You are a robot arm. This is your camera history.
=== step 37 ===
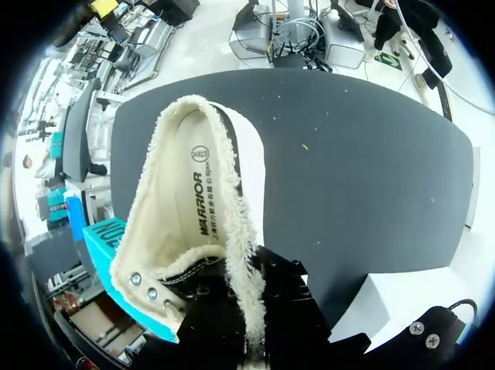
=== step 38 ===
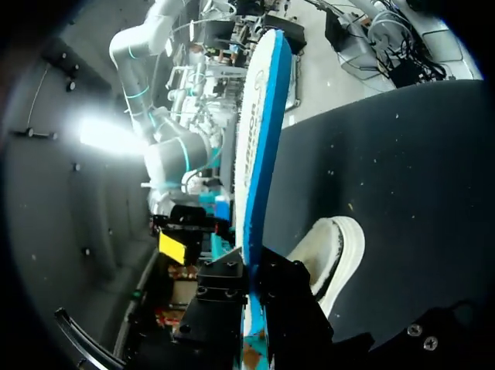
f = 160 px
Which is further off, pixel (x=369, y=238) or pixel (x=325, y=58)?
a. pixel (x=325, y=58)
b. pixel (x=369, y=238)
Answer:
a.
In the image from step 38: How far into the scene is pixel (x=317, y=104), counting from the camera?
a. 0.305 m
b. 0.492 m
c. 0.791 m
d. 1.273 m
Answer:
d.
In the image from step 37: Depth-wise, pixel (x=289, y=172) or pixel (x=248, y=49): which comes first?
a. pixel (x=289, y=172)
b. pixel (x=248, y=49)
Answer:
a.
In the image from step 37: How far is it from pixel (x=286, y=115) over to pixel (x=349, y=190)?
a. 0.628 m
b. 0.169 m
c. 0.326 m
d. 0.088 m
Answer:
b.
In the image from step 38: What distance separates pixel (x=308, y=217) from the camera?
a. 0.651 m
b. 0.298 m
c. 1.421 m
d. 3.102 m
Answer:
b.
